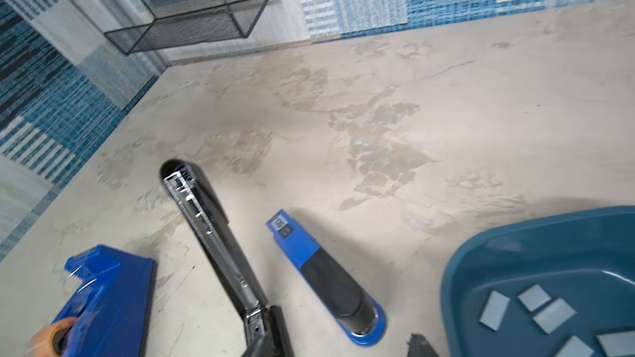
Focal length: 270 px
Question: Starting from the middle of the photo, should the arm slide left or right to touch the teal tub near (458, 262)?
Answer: right

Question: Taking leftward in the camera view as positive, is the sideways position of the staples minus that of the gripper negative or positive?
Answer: negative

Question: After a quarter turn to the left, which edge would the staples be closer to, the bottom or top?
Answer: top

